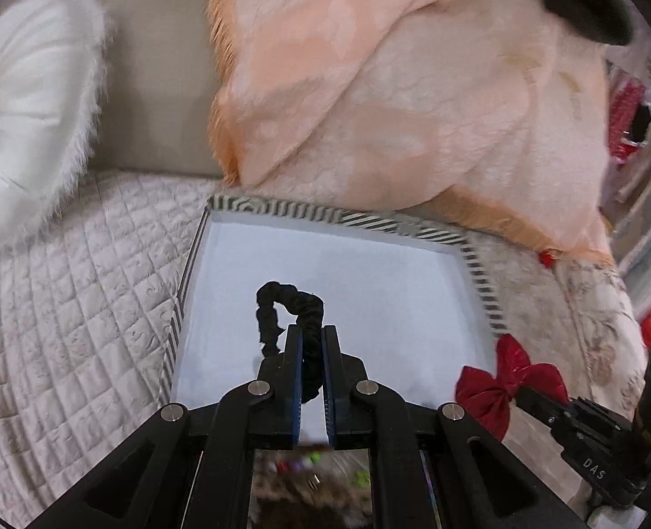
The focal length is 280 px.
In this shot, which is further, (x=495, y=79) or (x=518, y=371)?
(x=495, y=79)

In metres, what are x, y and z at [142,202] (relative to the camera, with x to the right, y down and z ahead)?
(-0.235, -0.081, 0.300)

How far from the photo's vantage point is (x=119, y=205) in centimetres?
28.5

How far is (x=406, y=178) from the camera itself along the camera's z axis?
0.329m

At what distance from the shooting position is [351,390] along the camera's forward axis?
0.078m

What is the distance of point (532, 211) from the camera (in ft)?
1.256

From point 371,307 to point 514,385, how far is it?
0.527 ft

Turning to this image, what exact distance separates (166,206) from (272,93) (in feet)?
0.615

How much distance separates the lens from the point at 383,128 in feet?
0.980

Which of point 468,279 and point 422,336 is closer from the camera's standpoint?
point 422,336

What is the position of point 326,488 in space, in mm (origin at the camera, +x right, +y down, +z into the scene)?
(4, 160, 153)

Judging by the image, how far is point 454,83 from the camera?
263 millimetres

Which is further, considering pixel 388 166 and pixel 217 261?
pixel 388 166

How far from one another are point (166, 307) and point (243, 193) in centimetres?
18.1

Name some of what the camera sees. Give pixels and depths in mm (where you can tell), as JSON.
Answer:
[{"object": "striped tray", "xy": [476, 267], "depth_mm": 325}, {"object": "black scrunchie", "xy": [288, 305]}]

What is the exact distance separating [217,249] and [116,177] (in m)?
0.241

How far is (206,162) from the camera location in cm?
35.4

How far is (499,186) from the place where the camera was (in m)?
0.340
